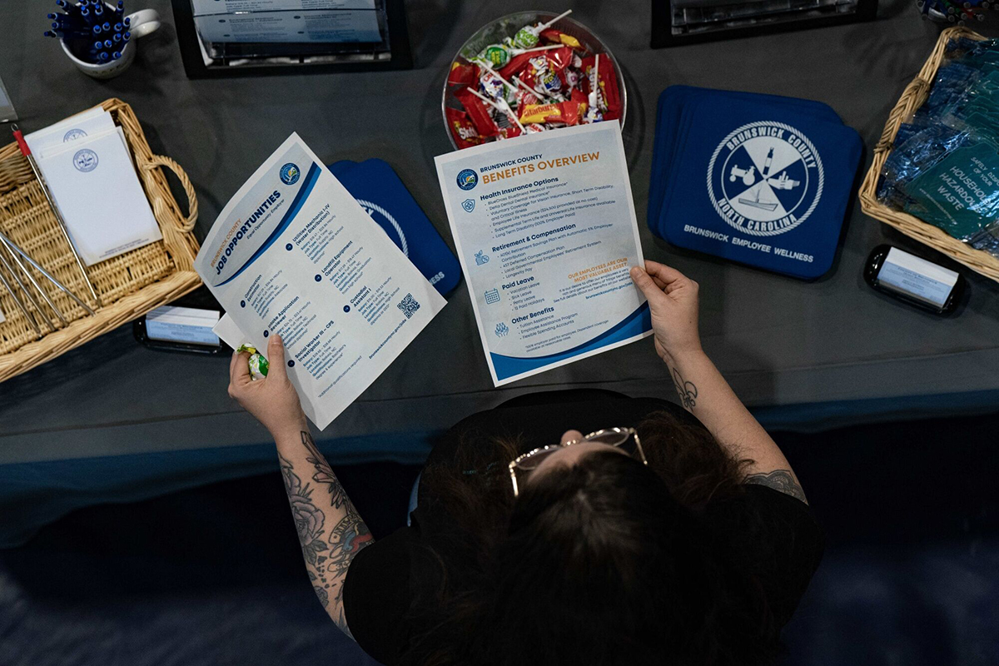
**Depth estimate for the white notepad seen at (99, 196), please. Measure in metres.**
roughly 1.3 metres

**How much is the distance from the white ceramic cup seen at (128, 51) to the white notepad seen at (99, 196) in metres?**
roughly 0.2 metres

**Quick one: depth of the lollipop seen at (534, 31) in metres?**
roughly 1.3 metres

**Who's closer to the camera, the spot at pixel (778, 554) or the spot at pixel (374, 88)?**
the spot at pixel (778, 554)

